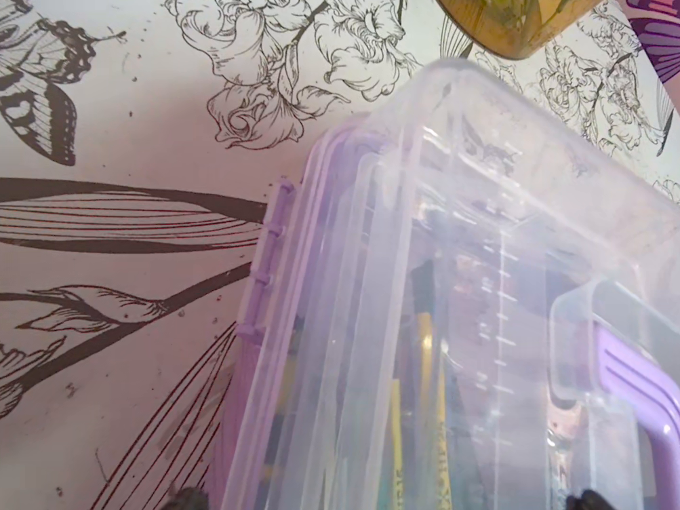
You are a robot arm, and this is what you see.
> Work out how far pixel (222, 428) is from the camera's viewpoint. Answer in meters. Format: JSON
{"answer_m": 0.187}
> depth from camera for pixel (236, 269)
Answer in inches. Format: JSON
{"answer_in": 8.2}
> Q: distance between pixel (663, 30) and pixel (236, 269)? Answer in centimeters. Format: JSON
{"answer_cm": 57.9}
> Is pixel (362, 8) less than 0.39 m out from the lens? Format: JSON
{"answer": true}
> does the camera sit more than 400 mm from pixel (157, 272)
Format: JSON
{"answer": false}
